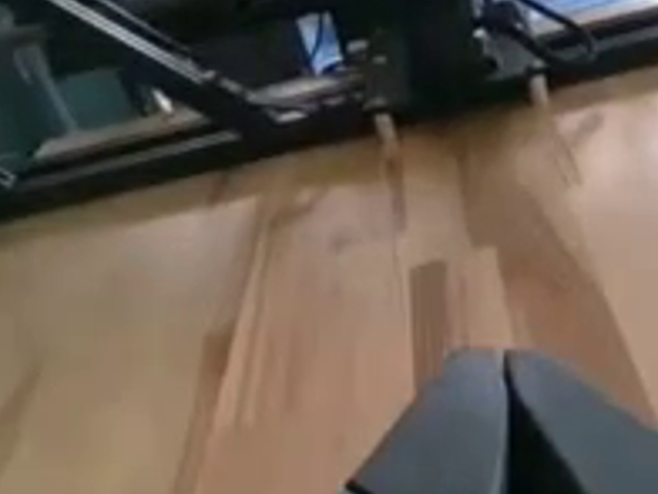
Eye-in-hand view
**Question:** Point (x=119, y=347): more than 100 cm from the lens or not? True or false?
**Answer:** False.

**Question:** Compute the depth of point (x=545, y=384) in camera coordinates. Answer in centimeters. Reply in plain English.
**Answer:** Relative to the camera, point (x=545, y=384) sits at a depth of 9.3 cm.

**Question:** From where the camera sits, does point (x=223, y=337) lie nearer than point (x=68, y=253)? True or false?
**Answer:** True.

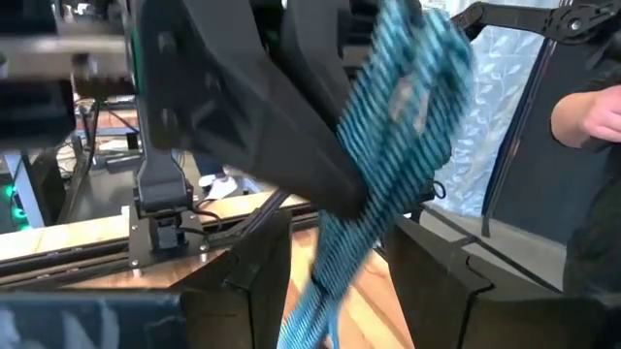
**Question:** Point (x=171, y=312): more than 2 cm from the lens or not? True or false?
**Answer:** True.

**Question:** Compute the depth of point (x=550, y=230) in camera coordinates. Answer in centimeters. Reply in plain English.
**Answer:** Relative to the camera, point (x=550, y=230) sits at a depth of 241.2 cm.

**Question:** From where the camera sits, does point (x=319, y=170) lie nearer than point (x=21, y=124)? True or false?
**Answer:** True.

